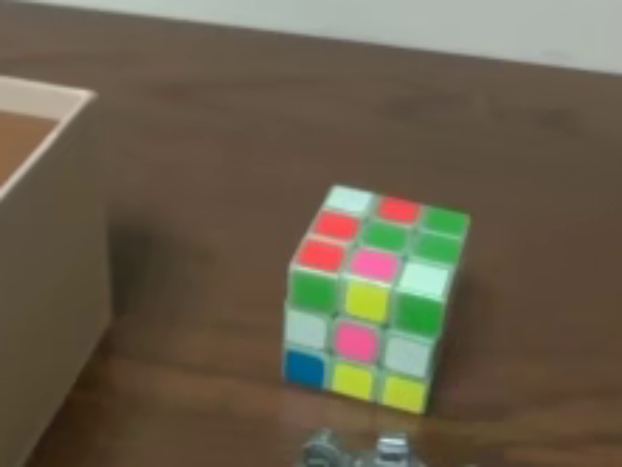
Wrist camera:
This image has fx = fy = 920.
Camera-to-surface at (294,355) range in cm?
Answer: 34.0 cm
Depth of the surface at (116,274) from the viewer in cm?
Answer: 39.5 cm
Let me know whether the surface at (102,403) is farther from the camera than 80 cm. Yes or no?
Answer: no
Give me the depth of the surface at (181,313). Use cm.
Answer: 37.7 cm
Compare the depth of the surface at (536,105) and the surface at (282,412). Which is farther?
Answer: the surface at (536,105)
